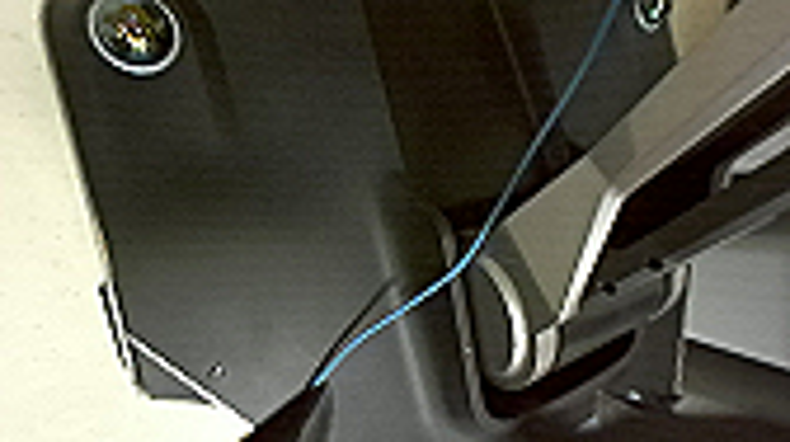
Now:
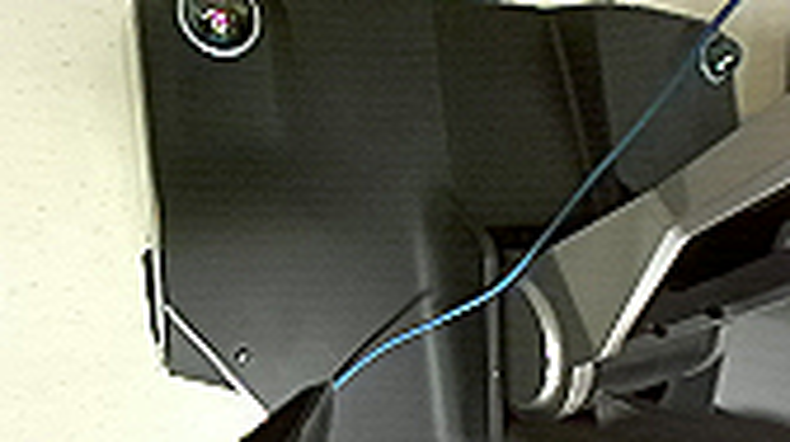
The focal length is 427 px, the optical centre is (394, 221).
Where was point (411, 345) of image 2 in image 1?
[384, 334]
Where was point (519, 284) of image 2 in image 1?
[478, 261]
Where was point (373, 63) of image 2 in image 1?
[305, 59]
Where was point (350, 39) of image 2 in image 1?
[277, 38]
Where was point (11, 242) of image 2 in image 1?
out of view
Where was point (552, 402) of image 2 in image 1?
[523, 368]
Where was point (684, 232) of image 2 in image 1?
[620, 192]
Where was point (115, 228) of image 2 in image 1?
[75, 258]
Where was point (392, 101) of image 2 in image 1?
[330, 95]
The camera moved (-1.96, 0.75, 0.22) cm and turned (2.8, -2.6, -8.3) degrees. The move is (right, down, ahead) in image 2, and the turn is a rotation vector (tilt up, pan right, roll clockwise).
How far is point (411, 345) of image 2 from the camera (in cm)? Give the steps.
In image 1: (384, 334)
Lens distortion: small
With the camera's turn undone = (384, 334) rotated by (-2.8, 2.6, 8.3) degrees = (385, 355)
Disparity in x = 385 − 411 = -26 px
Pixels from centre = 385 − 394 = -9 px
Depth = (focal length × move right − pixels from centre × move ahead) / disparity = (427 × (-1.96) − (-9) × 0.22) / (-26) = (-836.92 − (-1.98)) / (-26) = -834.94 / (-26) = 32.1 cm
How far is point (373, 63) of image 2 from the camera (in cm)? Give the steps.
In image 1: (305, 59)
Lens distortion: small
With the camera's turn undone = (305, 59) rotated by (-2.8, 2.6, 8.3) degrees = (349, 74)
Disparity in x = 349 − 373 = -24 px
Pixels from centre = 349 − 394 = -45 px
Depth = (focal length × move right − pixels from centre × move ahead) / disparity = (427 × (-1.96) − (-45) × 0.22) / (-24) = (-836.92 − (-9.9)) / (-24) = -827.02 / (-24) = 34.5 cm
